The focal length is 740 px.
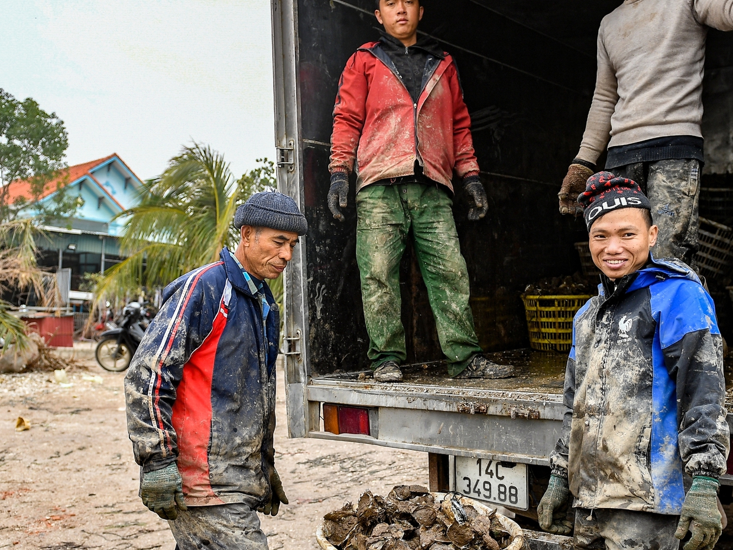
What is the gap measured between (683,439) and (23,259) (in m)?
14.9

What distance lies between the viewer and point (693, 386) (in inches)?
81.9

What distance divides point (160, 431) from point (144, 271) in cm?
1183

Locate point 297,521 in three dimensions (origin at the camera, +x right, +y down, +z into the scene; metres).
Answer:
(-0.47, 1.69, 5.05)

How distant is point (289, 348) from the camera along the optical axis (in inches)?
144

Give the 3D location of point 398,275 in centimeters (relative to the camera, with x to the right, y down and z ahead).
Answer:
(17, 1, 397)

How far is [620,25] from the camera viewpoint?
348cm

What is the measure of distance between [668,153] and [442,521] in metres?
1.88

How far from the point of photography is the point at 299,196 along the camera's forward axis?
3714 millimetres

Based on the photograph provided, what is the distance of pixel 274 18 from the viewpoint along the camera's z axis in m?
3.81

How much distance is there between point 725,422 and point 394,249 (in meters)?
2.09

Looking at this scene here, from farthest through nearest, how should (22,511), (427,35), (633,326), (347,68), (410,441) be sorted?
1. (22,511)
2. (427,35)
3. (347,68)
4. (410,441)
5. (633,326)

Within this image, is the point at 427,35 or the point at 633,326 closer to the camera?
the point at 633,326

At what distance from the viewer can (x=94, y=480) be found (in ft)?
21.4

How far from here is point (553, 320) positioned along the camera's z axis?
4827 mm

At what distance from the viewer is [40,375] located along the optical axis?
1289 centimetres

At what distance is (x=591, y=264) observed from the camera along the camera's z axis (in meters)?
5.48

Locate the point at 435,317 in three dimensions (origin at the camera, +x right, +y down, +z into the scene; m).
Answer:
(0.38, 0.24, 4.10)

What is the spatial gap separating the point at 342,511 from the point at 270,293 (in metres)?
0.85

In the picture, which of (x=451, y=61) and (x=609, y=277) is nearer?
(x=609, y=277)

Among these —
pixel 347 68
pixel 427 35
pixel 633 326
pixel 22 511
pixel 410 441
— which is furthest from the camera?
pixel 22 511

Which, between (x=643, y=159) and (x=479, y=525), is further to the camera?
(x=643, y=159)

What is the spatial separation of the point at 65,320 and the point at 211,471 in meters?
16.4
